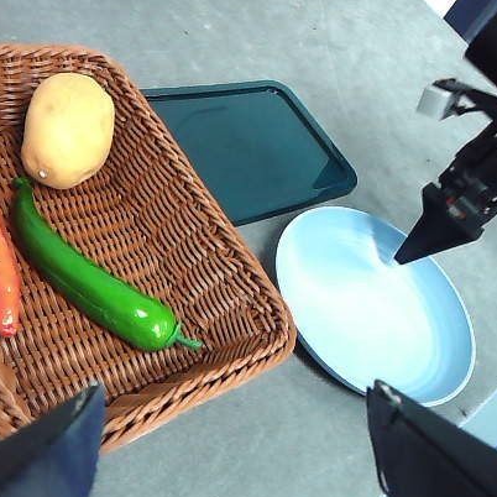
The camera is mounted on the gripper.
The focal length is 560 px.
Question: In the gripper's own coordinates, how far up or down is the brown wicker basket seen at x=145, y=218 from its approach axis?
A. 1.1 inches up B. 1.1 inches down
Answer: B

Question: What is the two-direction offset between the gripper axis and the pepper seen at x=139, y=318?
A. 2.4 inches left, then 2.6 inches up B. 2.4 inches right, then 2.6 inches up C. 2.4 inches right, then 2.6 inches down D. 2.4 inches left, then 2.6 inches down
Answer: D

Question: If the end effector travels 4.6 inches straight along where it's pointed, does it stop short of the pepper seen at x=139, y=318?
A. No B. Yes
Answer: B

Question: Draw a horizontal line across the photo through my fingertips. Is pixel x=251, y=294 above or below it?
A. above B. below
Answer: A

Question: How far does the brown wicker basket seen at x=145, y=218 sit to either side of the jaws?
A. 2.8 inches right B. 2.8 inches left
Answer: B

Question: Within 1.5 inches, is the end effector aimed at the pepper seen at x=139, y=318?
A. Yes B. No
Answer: B

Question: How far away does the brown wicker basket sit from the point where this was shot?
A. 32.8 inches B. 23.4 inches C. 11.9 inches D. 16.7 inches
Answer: D

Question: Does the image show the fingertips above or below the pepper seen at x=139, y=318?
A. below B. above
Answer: A

